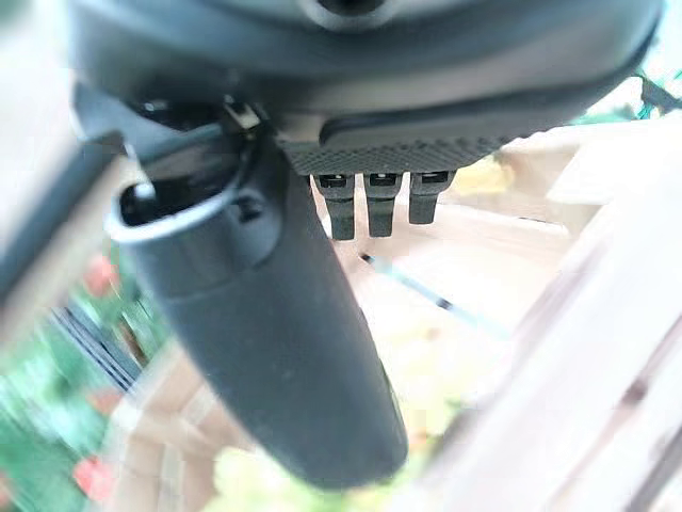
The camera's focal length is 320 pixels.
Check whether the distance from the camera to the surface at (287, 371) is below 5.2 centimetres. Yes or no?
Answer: No
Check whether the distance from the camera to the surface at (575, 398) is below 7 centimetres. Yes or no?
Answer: No
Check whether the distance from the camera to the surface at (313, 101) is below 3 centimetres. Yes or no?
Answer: No
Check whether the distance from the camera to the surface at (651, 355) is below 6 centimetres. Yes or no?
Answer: No
